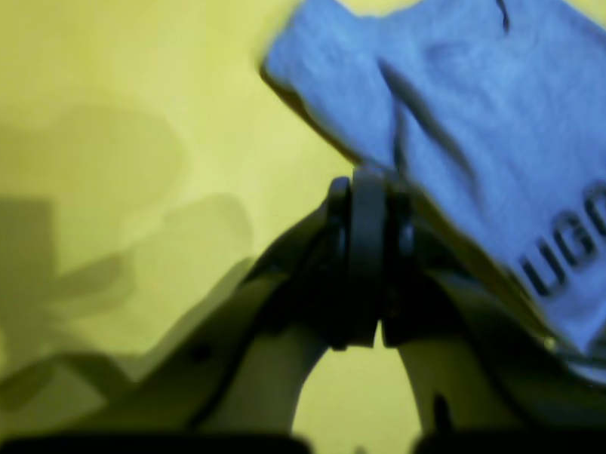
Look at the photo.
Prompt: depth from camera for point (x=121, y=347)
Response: 17.5 centimeters

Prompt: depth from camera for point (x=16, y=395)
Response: 16.3 centimeters

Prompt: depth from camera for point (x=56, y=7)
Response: 18.4 centimeters

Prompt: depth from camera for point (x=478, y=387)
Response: 6.0 centimeters

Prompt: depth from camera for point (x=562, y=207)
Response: 25.3 centimeters

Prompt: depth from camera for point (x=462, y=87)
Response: 24.6 centimeters

